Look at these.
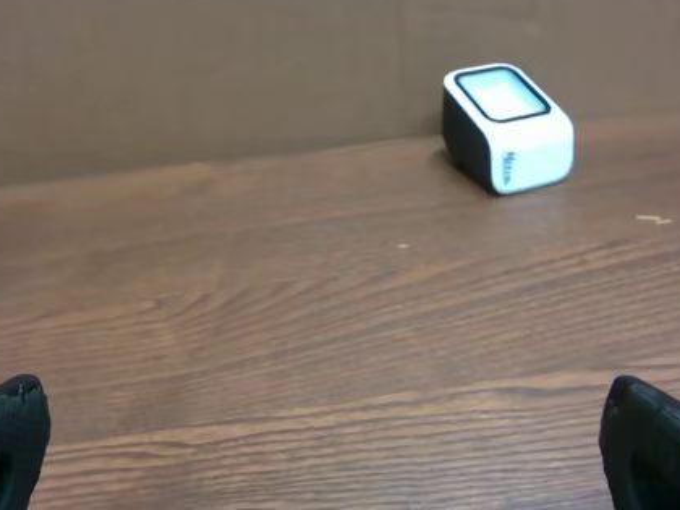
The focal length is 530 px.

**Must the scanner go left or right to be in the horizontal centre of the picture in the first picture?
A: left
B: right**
A

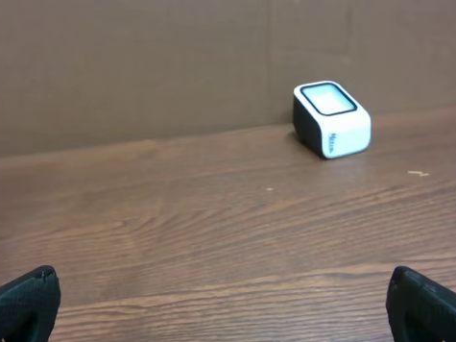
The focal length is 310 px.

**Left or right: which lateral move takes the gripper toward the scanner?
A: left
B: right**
B

